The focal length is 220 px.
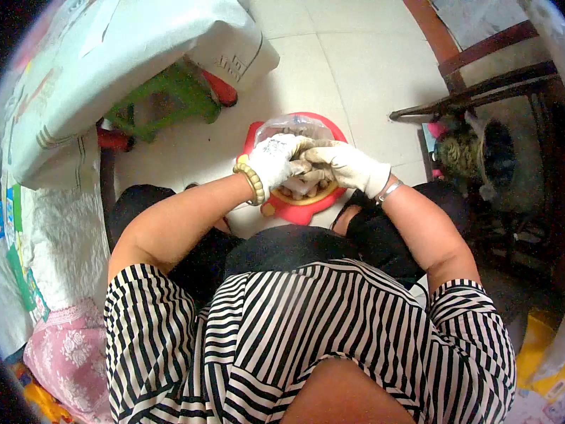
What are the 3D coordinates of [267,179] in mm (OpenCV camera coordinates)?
(-24, -51, 337)

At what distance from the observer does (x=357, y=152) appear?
34.8 centimetres

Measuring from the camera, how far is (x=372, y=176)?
34.0 cm

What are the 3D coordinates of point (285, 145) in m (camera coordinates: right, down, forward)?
(0.005, -0.110, 0.348)

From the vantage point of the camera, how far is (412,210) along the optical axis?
1.002 ft

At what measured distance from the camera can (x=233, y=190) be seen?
12.25 inches

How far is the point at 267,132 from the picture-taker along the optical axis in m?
0.509

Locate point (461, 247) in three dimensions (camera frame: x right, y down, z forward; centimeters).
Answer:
(28.3, 5.5, 25.5)

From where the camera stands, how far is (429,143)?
0.652 meters

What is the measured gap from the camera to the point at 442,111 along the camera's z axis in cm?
58.1

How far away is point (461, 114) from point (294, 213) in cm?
67.5

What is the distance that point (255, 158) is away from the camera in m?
0.353

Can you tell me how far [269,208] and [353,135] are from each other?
393mm

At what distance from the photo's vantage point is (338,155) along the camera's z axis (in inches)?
13.79
